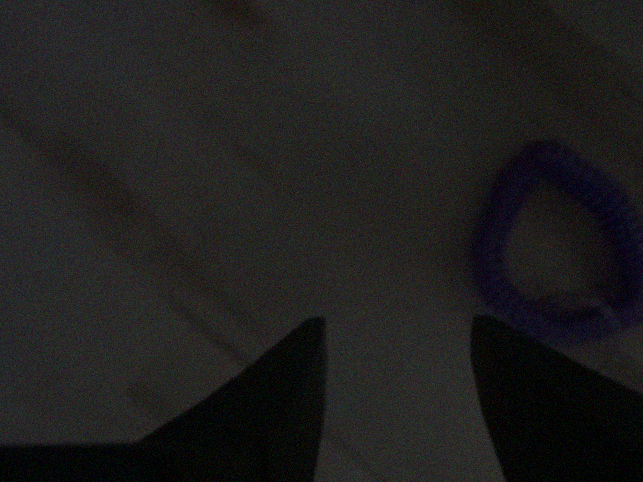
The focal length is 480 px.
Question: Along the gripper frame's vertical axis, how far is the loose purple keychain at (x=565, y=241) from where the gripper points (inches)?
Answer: 0.7 inches up.

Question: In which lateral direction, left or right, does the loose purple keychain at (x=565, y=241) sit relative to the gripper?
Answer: Right.

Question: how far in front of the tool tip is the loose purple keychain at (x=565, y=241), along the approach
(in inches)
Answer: 0.9 inches.

